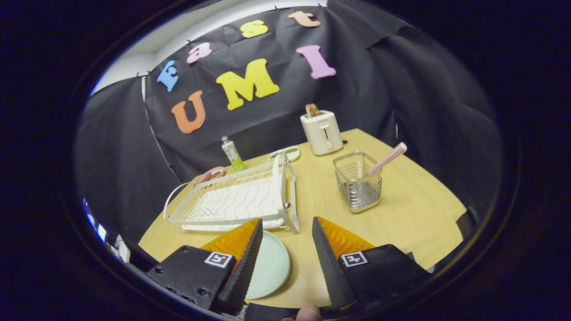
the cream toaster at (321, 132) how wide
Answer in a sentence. To fit around the cream toaster at (321, 132), the fingers should spread 12.9 centimeters.
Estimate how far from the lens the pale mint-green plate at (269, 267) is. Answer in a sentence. From the lens, the pale mint-green plate at (269, 267) is about 18.3 centimeters away.
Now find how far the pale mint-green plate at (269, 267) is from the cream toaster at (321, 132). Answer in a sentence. The segment joining the cream toaster at (321, 132) and the pale mint-green plate at (269, 267) has a length of 49.6 centimeters.
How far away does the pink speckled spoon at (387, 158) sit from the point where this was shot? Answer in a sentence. In camera coordinates, the pink speckled spoon at (387, 158) has a depth of 19.4 centimeters.
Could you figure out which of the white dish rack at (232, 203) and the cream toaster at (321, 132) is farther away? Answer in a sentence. Given the white dish rack at (232, 203) and the cream toaster at (321, 132), the farther one from the lens is the cream toaster.
